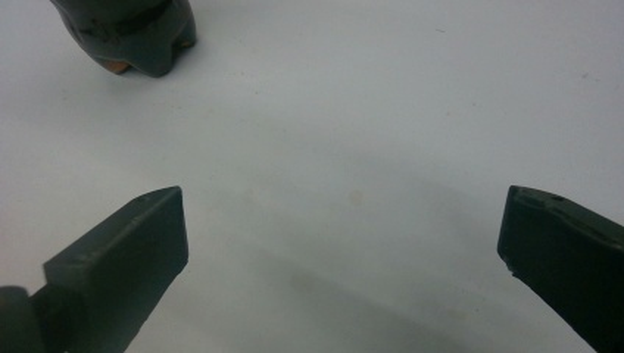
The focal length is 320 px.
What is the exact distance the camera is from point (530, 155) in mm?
143

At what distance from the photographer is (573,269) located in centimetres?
6.9

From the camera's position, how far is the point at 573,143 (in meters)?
0.144

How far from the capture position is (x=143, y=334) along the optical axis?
0.386 feet

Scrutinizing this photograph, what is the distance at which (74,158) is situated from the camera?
159mm

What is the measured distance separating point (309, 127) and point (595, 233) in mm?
117

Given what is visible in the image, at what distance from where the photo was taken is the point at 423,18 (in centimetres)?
19.3

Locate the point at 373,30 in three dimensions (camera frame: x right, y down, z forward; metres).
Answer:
(0.037, -0.087, 0.191)

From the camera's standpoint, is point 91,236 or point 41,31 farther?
point 41,31

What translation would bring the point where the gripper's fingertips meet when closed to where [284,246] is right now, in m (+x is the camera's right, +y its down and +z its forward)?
(-0.020, 0.022, 0.018)

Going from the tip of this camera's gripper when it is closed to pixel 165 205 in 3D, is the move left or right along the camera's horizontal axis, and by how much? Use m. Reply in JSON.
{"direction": "left", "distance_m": 0.045}

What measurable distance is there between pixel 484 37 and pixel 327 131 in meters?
0.111

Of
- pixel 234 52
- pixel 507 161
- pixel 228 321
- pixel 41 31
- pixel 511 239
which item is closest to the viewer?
pixel 511 239

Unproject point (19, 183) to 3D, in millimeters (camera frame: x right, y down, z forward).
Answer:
(-141, 3, 154)

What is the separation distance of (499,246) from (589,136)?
0.100m

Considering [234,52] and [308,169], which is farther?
[234,52]

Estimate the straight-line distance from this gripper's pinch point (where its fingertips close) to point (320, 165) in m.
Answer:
0.038

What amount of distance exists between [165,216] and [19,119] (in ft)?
0.532

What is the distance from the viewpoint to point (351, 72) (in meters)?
0.175

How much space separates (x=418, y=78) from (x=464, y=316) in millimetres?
117

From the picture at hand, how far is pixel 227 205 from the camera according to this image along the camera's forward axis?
141mm

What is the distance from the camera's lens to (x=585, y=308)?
2.66 inches

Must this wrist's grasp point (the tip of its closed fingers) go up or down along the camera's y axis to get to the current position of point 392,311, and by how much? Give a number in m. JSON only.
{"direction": "down", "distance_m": 0.042}

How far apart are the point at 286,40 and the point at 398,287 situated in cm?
15.0

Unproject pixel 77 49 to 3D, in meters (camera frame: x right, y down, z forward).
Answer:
(-0.148, -0.080, 0.201)

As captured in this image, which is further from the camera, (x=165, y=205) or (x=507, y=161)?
(x=507, y=161)

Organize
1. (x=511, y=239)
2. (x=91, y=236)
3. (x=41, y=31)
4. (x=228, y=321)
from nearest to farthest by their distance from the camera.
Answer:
(x=91, y=236), (x=511, y=239), (x=228, y=321), (x=41, y=31)
